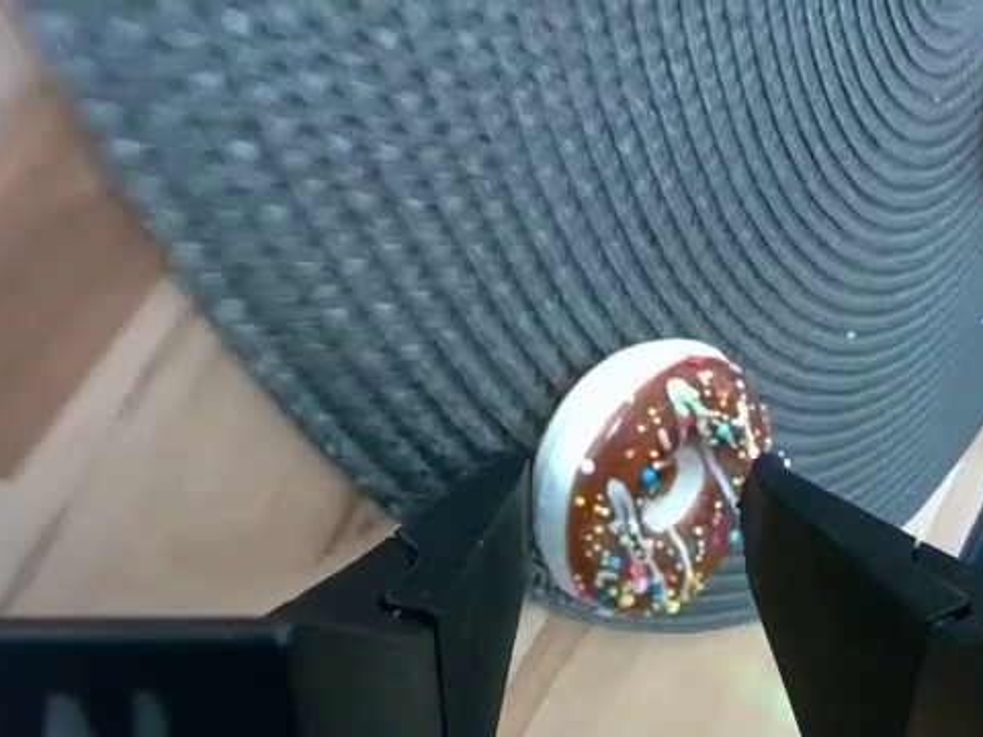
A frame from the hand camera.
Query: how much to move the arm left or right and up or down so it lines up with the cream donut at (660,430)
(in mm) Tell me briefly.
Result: Correction is 2 mm to the right and 10 mm up.
